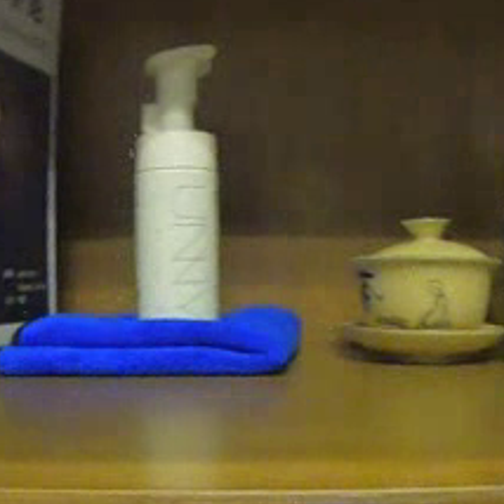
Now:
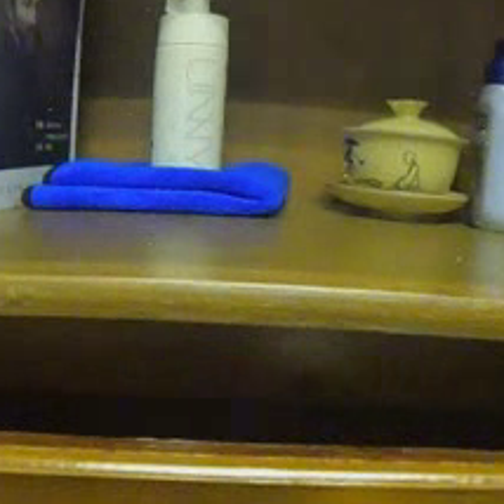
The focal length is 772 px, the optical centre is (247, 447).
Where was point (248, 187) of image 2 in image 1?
[251, 338]
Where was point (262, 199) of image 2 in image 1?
[268, 352]
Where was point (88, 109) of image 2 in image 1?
[67, 254]
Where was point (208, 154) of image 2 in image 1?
[203, 300]
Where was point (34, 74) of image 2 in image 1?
out of view
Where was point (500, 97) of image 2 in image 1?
out of view
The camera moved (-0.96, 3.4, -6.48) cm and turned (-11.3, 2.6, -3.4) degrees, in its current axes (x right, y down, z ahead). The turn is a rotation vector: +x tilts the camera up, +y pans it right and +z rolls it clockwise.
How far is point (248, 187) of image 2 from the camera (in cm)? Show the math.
Match in image 1: (251, 338)
Lens distortion: too large to triangulate
Depth ≈ 38.8 cm
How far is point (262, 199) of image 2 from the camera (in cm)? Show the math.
Match in image 1: (268, 352)
Lens distortion: too large to triangulate
Depth ≈ 39.0 cm
